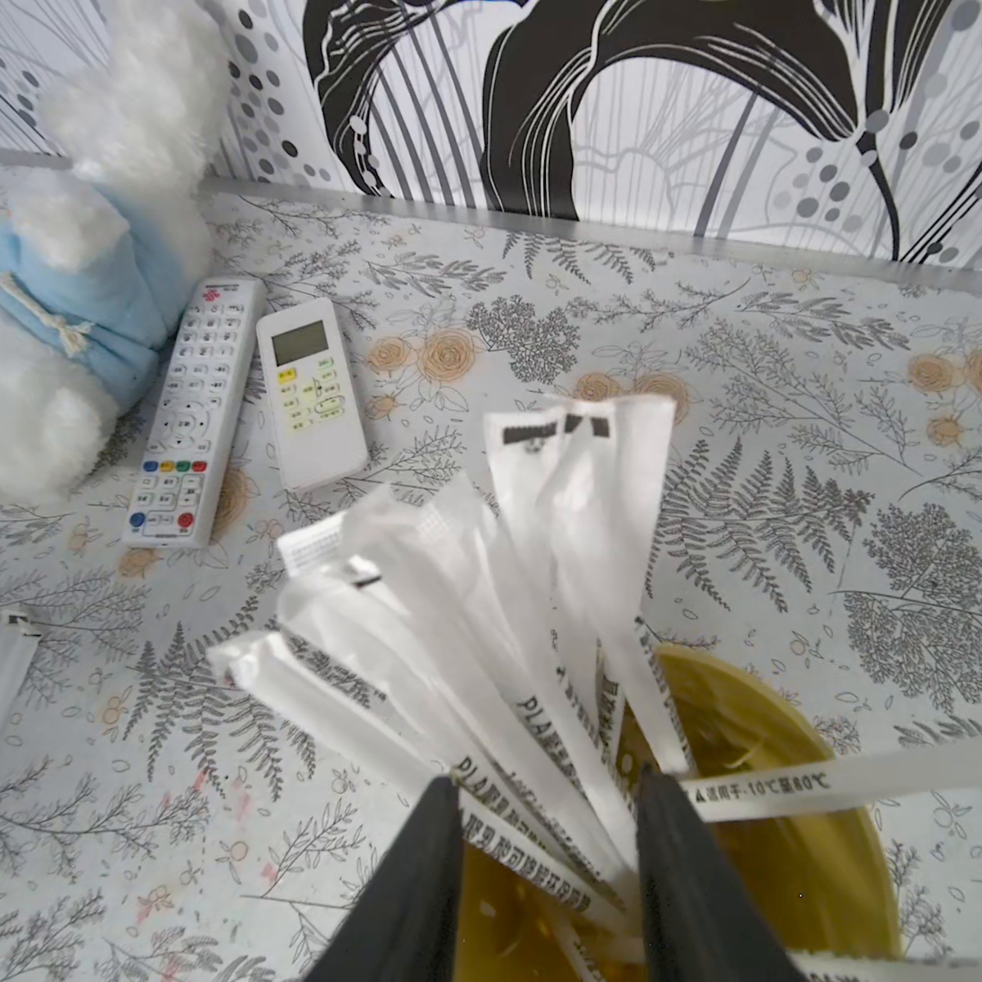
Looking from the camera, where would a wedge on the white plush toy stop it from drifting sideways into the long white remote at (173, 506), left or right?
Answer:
right
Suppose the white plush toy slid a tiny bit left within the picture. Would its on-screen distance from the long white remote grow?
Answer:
yes
